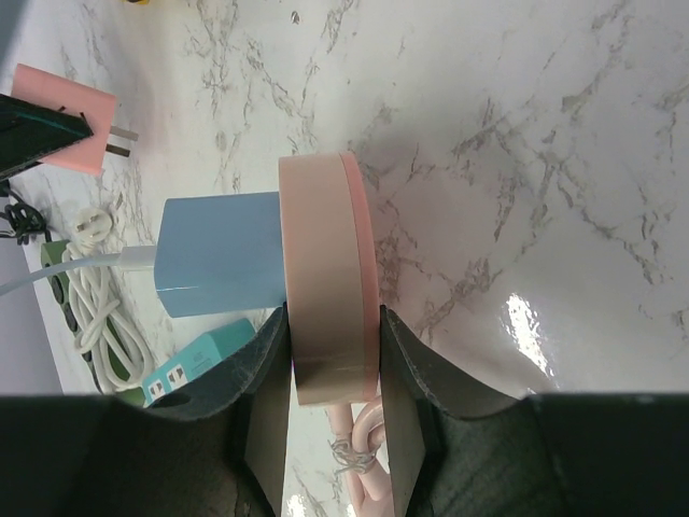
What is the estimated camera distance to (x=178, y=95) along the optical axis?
305 millimetres

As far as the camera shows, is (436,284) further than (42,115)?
No

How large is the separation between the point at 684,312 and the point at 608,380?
34 mm

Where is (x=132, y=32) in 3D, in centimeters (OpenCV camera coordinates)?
(-16.8, -18.2, 33.4)

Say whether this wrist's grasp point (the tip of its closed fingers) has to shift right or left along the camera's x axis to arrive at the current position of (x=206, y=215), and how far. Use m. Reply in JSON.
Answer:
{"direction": "left", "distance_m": 0.046}

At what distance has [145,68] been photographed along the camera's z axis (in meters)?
0.330

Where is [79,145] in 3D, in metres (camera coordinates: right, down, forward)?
(-0.194, -0.084, 0.307)

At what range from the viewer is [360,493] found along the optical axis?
191 mm

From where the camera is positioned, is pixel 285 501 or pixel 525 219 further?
pixel 285 501

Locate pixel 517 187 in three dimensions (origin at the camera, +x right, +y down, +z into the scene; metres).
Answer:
(0.066, -0.027, 0.159)

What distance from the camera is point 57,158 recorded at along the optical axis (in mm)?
303

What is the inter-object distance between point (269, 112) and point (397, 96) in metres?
0.089

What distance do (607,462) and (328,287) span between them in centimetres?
9.7

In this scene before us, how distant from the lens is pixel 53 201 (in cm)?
56.4

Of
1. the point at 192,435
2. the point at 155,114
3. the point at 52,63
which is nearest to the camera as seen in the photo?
the point at 192,435

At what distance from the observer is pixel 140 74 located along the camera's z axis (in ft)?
1.110

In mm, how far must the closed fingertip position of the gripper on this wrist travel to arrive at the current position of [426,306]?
62

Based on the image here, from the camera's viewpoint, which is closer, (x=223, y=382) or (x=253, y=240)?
(x=223, y=382)

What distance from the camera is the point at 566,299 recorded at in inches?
6.07

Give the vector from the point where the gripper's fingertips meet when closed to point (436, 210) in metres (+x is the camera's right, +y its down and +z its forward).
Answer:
(0.043, -0.042, 0.034)

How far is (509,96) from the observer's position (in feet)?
0.506

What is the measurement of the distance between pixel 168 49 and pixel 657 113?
30.4 cm

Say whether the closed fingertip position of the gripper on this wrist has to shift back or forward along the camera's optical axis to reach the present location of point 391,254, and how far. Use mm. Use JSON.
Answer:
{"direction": "forward", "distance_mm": 55}

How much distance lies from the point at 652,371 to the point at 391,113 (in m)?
0.141

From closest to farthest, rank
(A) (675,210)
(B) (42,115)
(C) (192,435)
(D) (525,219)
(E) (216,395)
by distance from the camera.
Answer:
(C) (192,435), (E) (216,395), (A) (675,210), (D) (525,219), (B) (42,115)

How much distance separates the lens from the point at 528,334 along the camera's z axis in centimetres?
16.6

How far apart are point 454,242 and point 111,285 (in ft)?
1.393
